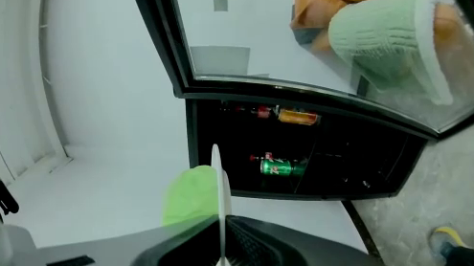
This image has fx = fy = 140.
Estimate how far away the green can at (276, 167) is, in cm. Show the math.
Actual size ≈ 12.7 cm
Edge pixels: (260, 167), (292, 167)
Apparent size = 292 − 260 = 32 px
Depth = focal length × actual size / apparent size = 140 × 12.7 / 32 = 55.6 cm
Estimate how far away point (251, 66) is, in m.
0.267
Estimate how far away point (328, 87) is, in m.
0.277
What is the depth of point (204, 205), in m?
0.118
